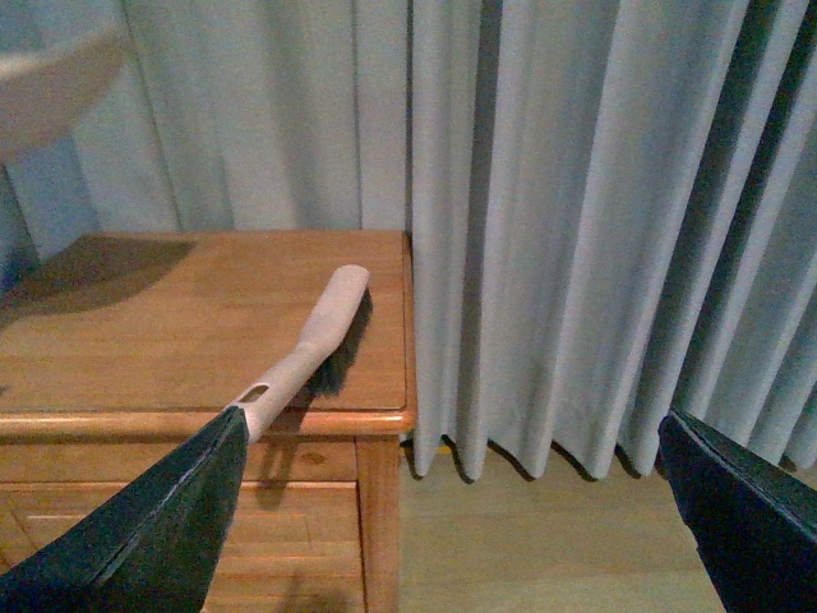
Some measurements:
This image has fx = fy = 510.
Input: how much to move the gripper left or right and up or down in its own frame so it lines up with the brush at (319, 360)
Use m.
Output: 0.077 m left / 0.159 m down
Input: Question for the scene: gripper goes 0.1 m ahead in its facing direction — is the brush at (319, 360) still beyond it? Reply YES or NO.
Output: YES
